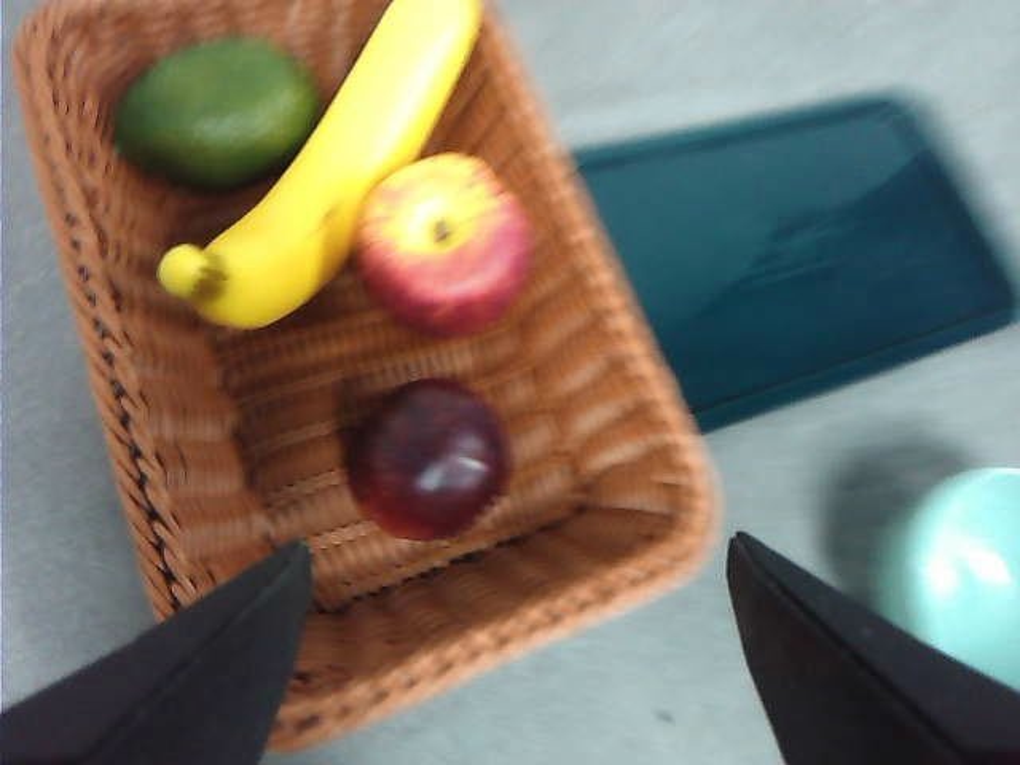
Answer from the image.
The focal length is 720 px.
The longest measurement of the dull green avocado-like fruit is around 8.1 cm.
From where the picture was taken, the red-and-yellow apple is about 27.4 cm away.
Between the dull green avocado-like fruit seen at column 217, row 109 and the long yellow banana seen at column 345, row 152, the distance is 5.0 cm.
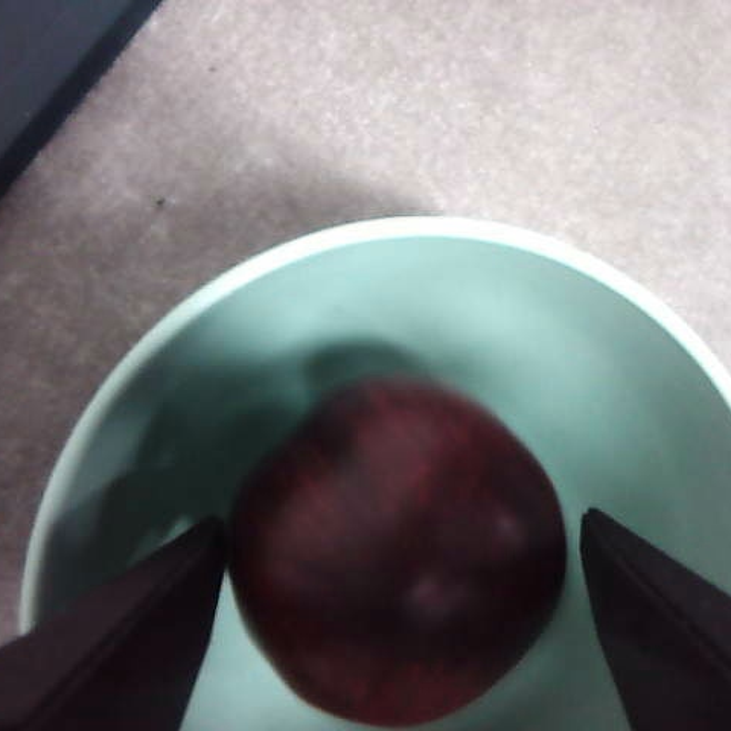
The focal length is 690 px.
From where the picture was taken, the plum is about 9.8 cm away.
